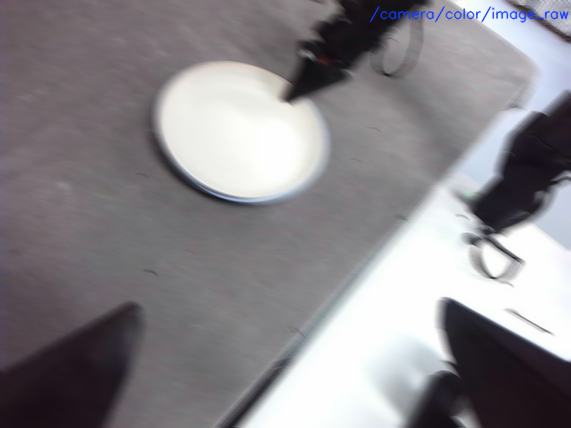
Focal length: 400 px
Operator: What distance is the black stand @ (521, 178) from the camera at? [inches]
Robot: approximately 19.3 in
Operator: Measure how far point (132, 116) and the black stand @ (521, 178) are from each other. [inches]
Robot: approximately 19.1 in
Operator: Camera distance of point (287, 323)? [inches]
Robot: approximately 16.7 in
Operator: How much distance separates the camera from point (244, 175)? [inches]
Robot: approximately 19.7 in
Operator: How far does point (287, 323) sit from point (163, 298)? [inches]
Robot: approximately 5.0 in
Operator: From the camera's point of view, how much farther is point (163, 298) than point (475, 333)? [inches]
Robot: approximately 11.9 in
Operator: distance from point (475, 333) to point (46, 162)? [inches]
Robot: approximately 18.7 in
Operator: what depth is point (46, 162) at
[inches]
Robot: approximately 17.5 in
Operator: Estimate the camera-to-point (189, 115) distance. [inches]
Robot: approximately 20.6 in
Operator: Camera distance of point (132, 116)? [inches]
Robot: approximately 20.2 in
